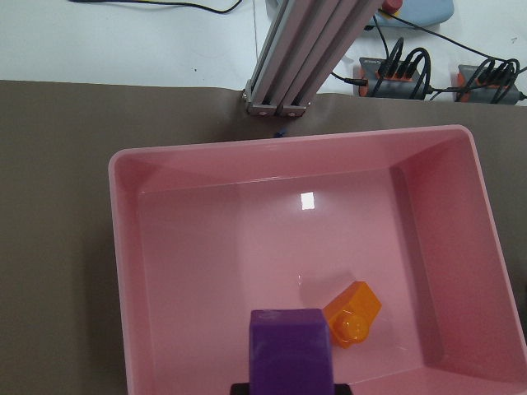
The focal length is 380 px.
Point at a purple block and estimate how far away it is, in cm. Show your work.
Pixel: (290, 347)
Opposite edges: (249, 351), (330, 351)
Apparent size = 330 − 249 = 81 px
Physical size ≈ 3.0 cm
Depth = focal length × physical size / apparent size = 380 × 3.0 / 81 = 14.1 cm
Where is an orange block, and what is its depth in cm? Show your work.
Pixel: (350, 314)
Opposite edges: (337, 297), (367, 334)
Apparent size = √((367 − 337)² + (334 − 297)²) = 48 px
Physical size ≈ 4.9 cm
Depth = focal length × physical size / apparent size = 380 × 4.9 / 48 = 38.8 cm
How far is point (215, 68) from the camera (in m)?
0.549
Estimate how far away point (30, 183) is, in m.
0.363
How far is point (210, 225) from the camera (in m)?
0.390
